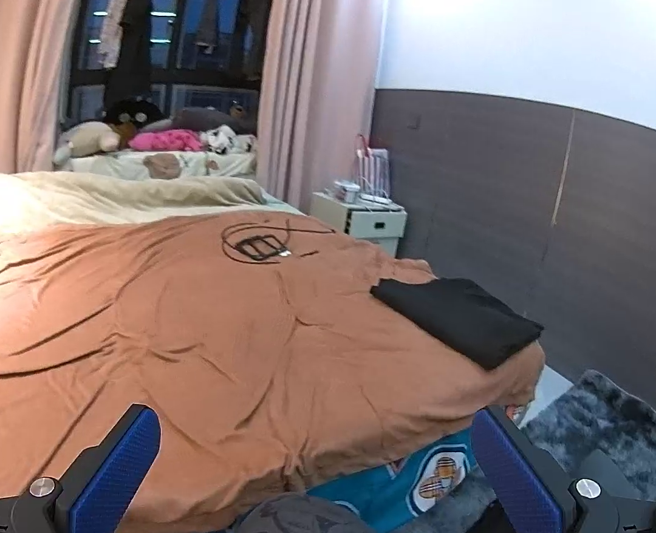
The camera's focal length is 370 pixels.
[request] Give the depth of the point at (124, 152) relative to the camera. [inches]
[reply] About 68.1 inches.
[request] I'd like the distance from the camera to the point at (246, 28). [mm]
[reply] About 2158 millimetres.
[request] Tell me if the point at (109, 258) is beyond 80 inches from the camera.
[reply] No.
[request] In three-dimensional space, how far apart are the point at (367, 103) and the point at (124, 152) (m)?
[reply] About 1.451 metres.
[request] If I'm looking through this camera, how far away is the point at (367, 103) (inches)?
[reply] About 85.1 inches.
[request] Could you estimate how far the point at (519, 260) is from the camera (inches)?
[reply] About 62.5 inches.
